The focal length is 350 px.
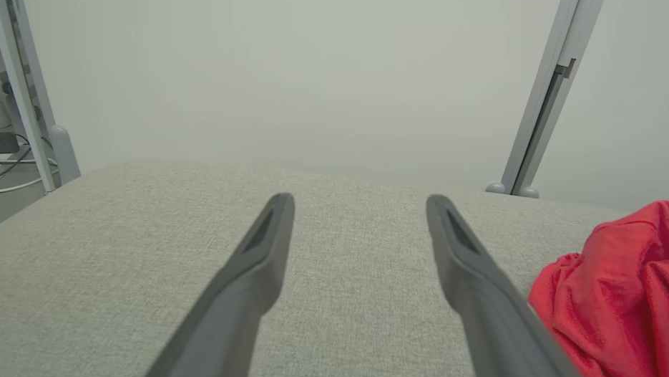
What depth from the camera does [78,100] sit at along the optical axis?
76.0cm

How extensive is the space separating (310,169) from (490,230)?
0.472 m

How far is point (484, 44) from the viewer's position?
22.81 inches

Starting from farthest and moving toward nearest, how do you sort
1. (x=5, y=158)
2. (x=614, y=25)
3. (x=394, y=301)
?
(x=5, y=158) → (x=614, y=25) → (x=394, y=301)

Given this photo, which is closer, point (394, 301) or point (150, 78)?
point (394, 301)

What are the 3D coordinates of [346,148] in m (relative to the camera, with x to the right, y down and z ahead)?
(0.026, -0.083, 0.719)

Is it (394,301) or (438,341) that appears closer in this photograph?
(438,341)

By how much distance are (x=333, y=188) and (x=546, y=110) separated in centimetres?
48.2

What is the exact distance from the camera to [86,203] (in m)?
0.363

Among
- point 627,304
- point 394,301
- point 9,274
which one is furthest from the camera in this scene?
point 9,274

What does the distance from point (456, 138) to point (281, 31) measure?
0.383 metres

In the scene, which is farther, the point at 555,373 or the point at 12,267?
the point at 12,267

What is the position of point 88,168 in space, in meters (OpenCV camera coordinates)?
(-0.560, -0.045, 0.845)

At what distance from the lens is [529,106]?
2.033 feet

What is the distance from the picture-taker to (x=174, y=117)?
2.445 feet

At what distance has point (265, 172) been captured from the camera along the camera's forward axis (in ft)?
1.441

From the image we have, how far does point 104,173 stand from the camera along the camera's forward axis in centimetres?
43.5

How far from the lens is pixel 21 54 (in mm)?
781

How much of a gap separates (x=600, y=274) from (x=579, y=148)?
22.23 inches

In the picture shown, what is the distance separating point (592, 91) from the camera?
1.922ft

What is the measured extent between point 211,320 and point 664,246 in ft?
0.886

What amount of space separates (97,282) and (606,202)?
0.858 metres

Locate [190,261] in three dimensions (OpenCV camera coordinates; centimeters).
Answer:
(-11.0, 5.7, 28.4)
